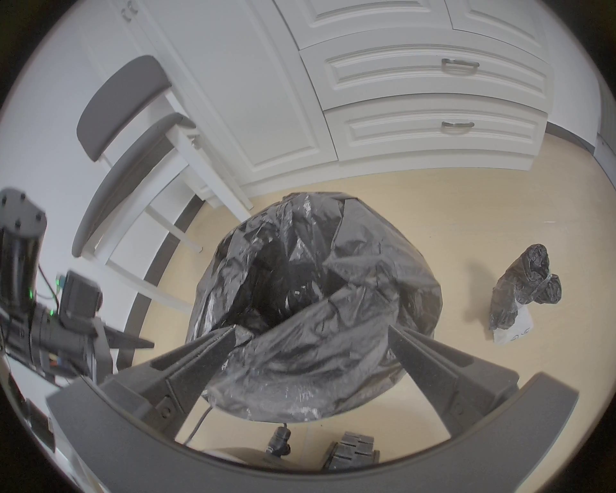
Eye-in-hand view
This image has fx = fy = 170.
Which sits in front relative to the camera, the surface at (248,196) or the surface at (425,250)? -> surface at (425,250)
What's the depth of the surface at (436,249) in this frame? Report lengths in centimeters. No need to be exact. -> 34
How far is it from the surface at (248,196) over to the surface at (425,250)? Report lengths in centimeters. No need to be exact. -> 77
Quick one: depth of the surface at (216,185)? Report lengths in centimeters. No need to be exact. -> 28
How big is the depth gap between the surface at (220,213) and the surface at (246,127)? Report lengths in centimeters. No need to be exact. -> 36
